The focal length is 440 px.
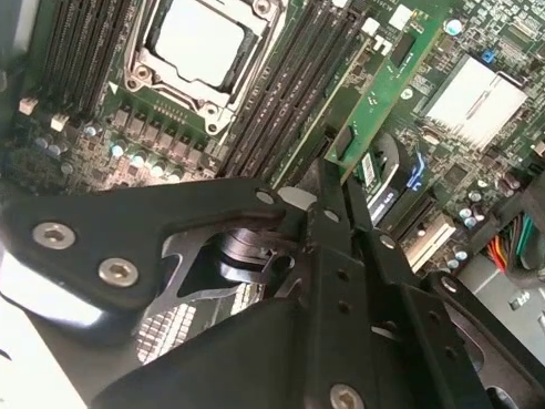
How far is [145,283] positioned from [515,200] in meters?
0.266

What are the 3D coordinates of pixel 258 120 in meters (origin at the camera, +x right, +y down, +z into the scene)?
(-0.008, -0.054, 0.283)

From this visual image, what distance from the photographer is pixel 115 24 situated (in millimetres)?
263

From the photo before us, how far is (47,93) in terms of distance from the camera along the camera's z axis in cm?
28.9

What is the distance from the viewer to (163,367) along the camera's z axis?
0.221 ft

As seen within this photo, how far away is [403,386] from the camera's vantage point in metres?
0.082

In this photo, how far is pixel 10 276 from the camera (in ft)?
0.239

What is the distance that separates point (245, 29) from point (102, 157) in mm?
136

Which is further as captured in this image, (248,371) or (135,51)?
(135,51)

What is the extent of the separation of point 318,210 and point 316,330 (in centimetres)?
5.4

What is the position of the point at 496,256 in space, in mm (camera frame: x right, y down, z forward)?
(144, 33, 271)

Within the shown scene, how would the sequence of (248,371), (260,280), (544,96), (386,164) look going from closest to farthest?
(248,371), (260,280), (386,164), (544,96)

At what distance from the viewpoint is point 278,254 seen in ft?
0.388

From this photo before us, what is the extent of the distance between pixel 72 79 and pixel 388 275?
0.252m

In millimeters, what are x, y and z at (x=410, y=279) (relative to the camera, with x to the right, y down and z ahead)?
(37, 20, 117)

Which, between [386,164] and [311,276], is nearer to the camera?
[311,276]

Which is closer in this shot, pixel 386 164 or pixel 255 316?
pixel 255 316

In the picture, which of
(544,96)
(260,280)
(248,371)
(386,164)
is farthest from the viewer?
(544,96)

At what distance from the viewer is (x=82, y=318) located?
2.82 inches

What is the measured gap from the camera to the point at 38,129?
1.004ft

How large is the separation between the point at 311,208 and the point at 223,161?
17.6cm

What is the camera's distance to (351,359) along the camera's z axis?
73 millimetres

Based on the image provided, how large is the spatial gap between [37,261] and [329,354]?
49mm
